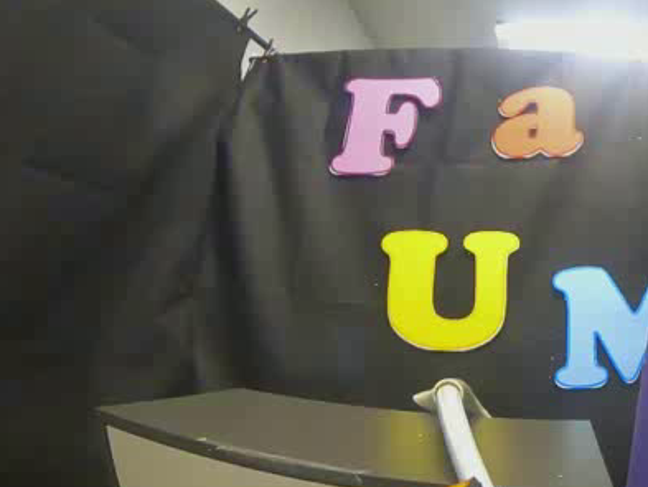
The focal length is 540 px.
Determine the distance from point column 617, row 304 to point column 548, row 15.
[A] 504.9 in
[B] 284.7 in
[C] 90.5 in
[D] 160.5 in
C
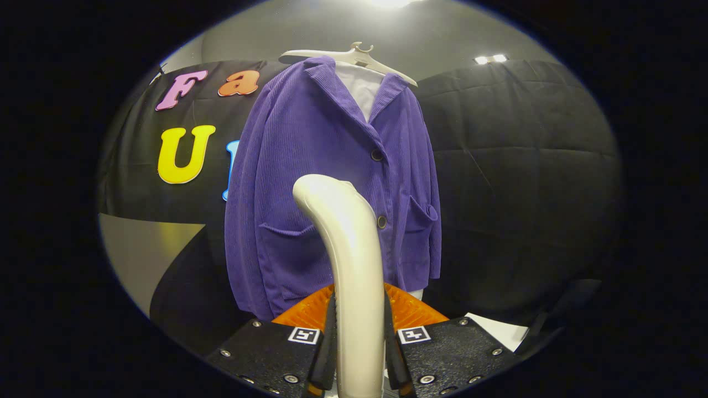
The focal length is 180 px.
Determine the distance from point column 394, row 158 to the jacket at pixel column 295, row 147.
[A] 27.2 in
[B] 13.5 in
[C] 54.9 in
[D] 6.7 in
D
